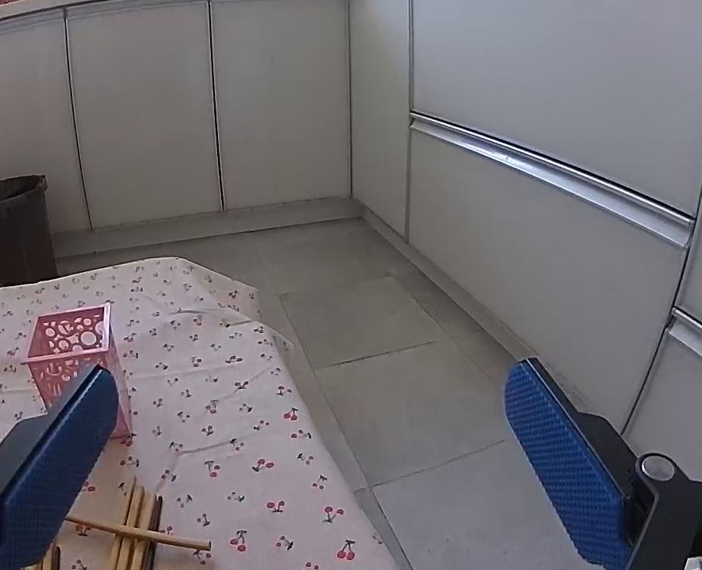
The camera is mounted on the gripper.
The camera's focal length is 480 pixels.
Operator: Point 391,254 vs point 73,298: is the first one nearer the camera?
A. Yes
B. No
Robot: B. No
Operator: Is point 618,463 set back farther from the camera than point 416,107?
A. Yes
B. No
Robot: B. No
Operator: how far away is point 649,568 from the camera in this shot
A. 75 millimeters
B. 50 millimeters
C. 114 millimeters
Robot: B. 50 millimeters
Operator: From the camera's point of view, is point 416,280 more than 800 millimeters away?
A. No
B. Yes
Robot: B. Yes
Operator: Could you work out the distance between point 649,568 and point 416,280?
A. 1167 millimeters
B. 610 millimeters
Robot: A. 1167 millimeters
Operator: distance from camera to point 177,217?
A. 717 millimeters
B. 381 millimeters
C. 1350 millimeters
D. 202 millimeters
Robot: C. 1350 millimeters
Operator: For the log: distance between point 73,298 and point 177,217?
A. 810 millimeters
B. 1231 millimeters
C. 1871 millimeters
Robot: A. 810 millimeters
